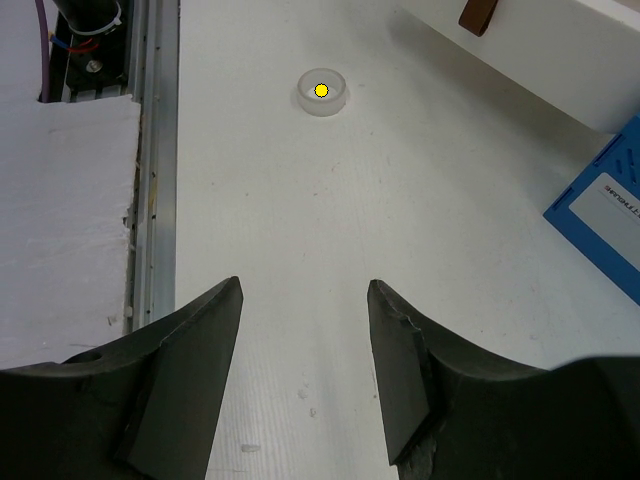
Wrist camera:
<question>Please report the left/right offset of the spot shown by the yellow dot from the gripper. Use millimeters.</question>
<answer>5 millimetres to the right</answer>
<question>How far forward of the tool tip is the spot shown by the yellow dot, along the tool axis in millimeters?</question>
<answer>315 millimetres</answer>
